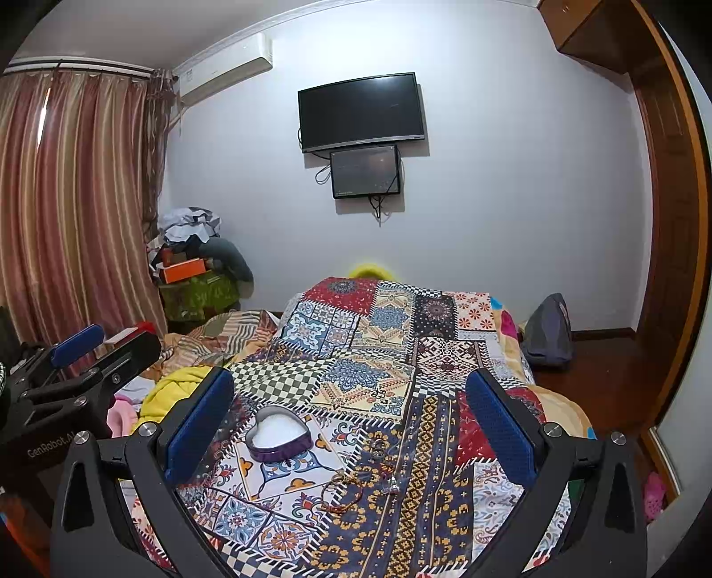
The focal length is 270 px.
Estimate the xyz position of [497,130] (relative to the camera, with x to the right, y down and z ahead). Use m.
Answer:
(0.877, -0.951, 1.214)

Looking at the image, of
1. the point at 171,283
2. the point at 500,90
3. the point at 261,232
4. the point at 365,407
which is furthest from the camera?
the point at 261,232

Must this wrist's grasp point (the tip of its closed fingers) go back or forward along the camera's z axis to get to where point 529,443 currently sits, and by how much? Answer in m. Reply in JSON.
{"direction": "back", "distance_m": 0.067}

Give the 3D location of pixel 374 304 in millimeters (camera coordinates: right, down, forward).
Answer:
(93, 35, 949)

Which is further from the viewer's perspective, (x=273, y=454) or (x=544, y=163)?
(x=544, y=163)

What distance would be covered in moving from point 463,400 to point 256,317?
3.496 ft

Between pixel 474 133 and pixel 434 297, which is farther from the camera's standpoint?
pixel 474 133

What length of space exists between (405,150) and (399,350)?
1.202m

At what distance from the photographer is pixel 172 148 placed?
180.8 centimetres

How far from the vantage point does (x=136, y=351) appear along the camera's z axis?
0.365 feet

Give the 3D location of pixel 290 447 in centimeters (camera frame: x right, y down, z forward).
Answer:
(-8.3, 22.7, 35.8)

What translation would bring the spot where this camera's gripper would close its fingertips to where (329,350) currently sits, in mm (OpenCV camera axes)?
(-54, 129, 665)

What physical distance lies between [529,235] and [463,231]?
1.412 feet

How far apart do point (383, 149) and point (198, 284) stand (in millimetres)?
1400

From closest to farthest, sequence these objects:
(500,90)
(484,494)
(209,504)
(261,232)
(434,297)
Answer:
(484,494), (209,504), (434,297), (500,90), (261,232)

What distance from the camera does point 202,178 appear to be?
1.819 meters

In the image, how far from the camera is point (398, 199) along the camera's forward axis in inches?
60.11

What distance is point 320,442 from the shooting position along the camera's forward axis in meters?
0.392

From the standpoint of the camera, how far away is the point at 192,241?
158.0 centimetres

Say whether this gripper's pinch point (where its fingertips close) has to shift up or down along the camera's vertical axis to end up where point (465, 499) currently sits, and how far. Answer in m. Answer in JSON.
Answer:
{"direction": "down", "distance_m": 0.204}

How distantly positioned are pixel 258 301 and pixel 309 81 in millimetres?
1641

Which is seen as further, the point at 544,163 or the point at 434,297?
the point at 544,163

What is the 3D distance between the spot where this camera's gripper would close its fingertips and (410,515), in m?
0.285

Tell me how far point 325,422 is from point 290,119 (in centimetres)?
177.4

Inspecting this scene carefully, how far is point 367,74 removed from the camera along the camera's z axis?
1.295 metres

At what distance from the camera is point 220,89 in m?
1.545

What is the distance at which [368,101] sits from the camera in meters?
1.303
